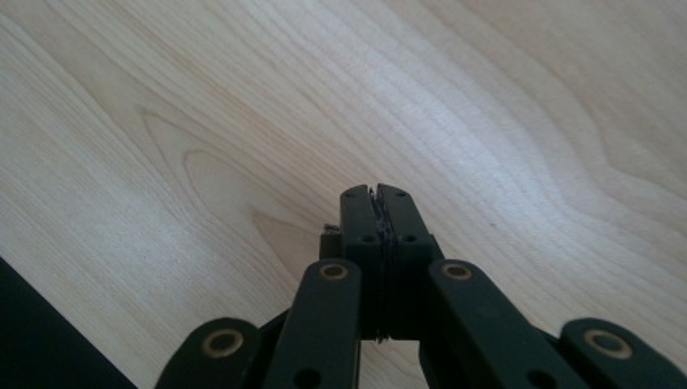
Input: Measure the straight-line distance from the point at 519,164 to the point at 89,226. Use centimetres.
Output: around 20.1 centimetres
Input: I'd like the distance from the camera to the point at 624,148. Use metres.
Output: around 0.152 metres
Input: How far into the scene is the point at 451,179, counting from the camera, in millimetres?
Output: around 157 millimetres
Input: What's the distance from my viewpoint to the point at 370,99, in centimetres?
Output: around 15.8 centimetres
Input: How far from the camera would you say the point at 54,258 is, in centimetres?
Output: around 16.9 centimetres
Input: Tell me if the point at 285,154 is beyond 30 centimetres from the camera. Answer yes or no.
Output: no
